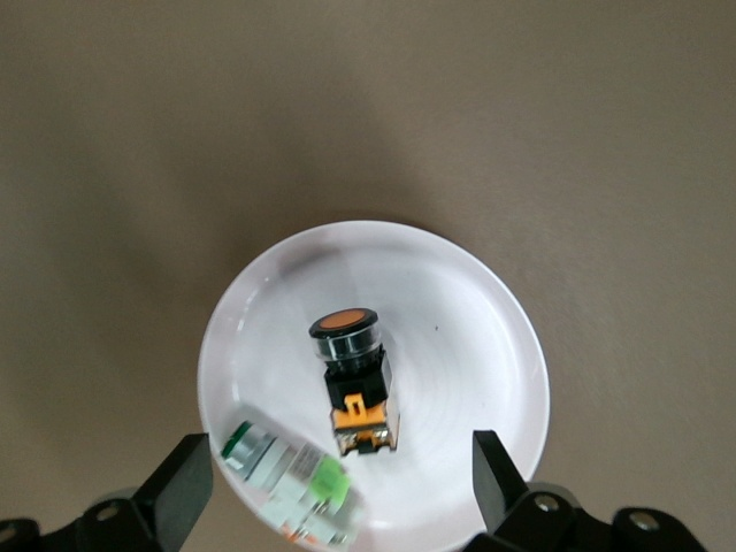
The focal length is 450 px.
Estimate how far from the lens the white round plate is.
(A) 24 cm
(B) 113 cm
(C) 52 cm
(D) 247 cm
A

